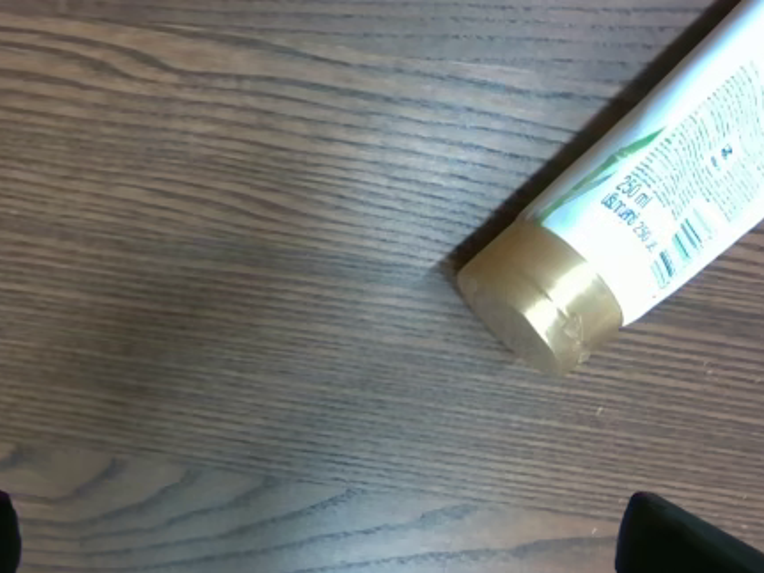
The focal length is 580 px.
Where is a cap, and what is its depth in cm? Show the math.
Pixel: (537, 291)
Edge pixels: (489, 245), (593, 349)
Size in pixels = sqrt((593 - 489)**2 + (349 - 245)**2) = 147 px
Physical size ~ 4.5 cm
Distance = focal length * physical size / size in pixels = 580 * 4.5 / 147 = 17.8 cm
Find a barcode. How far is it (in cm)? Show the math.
Pixel: (674, 258)
Edge pixels: (658, 282), (703, 218)
Size in pixels = sqrt((703 - 658)**2 + (282 - 218)**2) = 78 px
Physical size ~ 2.4 cm
Distance = focal length * physical size / size in pixels = 580 * 2.4 / 78 = 17.8 cm
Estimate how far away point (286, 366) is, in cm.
22.4
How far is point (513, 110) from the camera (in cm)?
20.7
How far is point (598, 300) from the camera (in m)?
0.17
